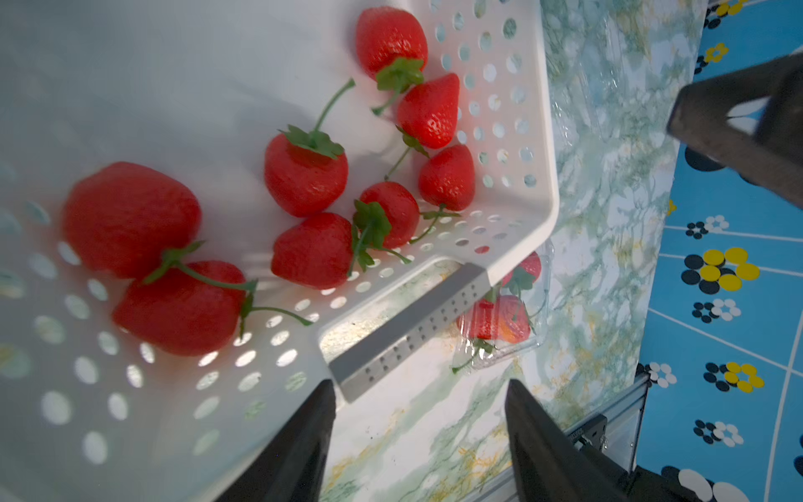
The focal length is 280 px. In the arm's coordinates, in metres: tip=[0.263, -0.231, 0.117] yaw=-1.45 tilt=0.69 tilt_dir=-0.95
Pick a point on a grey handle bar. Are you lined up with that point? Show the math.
Grey handle bar: at (409, 322)
Spot straight below the gripper: (383, 364)
Error right in the image ≈ 0.015 m
Error up in the image ≈ 0.011 m
Image right, in the arm's axes = (cos(yaw), sin(yaw)) = (cos(-1.45), sin(-1.45)) = (0.121, -0.993)
Image up, in the arm's axes = (-sin(yaw), cos(yaw)) = (0.993, 0.121)
Move = error right * image right + error up * image up = 0.015 * (0.121, -0.993) + 0.011 * (0.993, 0.121) = (0.013, -0.014) m
Goal = tip + move = (0.263, -0.231) + (0.013, -0.014) = (0.276, -0.245) m
Length of the move = sqrt(0.013^2 + (-0.014)^2) = 0.019 m
Lined up (within 0.02 m)? 0.019 < 0.02, so yes
